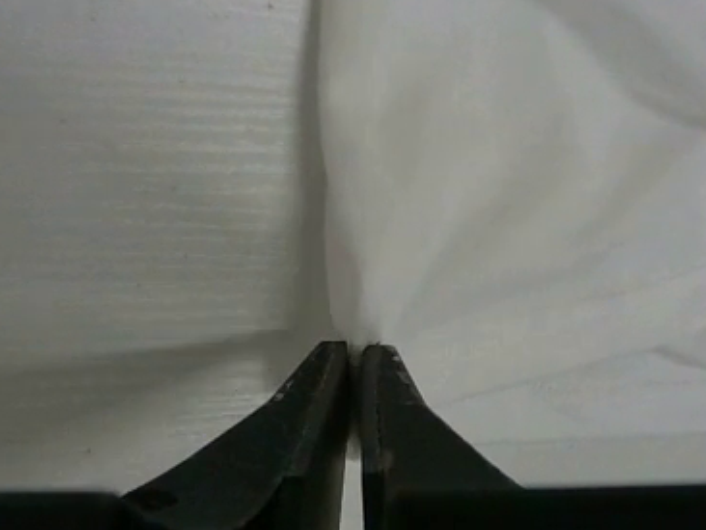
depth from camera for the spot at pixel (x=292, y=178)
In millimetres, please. around 154 millimetres
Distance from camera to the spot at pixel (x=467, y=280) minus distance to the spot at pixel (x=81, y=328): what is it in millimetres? around 28 millimetres
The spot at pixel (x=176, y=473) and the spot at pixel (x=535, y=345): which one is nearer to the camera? the spot at pixel (x=176, y=473)
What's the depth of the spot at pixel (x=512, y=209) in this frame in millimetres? around 173 millimetres
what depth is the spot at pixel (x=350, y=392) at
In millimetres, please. around 147 millimetres
